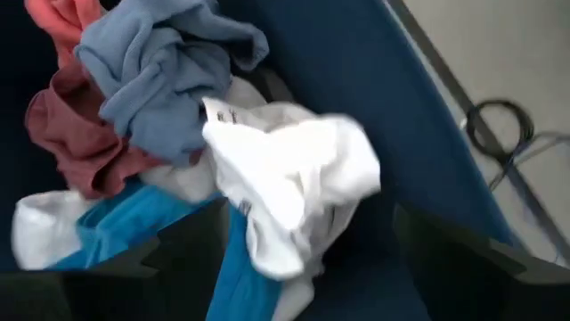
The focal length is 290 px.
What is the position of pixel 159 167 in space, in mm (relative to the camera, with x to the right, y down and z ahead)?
(-92, 3, 208)

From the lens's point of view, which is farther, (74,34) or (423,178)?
(74,34)

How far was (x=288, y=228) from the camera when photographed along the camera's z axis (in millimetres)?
154

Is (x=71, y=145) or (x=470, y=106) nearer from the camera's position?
(x=71, y=145)

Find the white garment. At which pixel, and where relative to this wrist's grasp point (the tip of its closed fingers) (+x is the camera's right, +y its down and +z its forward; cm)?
[294,179], offset (-0.6, -0.9, 5.9)

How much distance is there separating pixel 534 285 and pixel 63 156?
0.26 m

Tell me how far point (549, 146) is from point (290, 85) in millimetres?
454

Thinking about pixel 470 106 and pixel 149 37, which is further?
pixel 470 106

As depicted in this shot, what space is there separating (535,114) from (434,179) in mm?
444

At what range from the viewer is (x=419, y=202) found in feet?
0.59

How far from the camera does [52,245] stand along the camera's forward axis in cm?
19.7

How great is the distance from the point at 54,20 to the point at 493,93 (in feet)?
1.85

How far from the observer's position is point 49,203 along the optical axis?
0.20m

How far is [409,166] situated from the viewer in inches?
7.01

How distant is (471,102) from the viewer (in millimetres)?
452

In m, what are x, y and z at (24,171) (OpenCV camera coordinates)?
(-0.231, 0.008, 0.251)

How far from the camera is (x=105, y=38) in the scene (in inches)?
6.50

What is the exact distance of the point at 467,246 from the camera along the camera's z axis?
70mm
